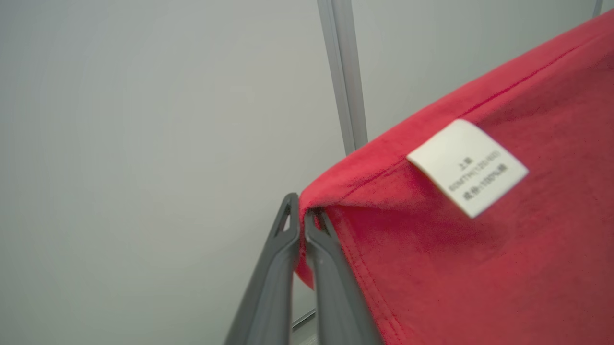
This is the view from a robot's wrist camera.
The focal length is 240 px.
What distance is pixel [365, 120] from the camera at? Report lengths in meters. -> 0.590 m.
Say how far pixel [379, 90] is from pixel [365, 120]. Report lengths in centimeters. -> 8.0 cm.
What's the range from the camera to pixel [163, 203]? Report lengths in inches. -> 16.5 in.
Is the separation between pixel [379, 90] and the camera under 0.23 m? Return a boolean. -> False
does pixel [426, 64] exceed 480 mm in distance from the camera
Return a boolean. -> True
